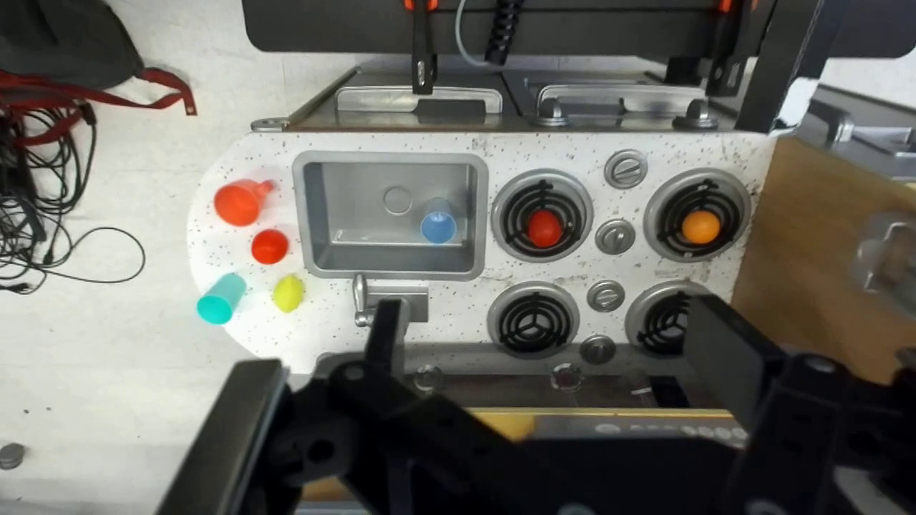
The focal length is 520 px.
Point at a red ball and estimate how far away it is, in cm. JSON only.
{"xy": [544, 229], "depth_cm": 66.7}
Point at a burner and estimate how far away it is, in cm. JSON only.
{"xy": [519, 208], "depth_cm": 67.8}
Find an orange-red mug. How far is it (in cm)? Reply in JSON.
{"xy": [236, 204], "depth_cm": 64.6}
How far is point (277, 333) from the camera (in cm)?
78.0
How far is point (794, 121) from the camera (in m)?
0.51
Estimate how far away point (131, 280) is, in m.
1.38
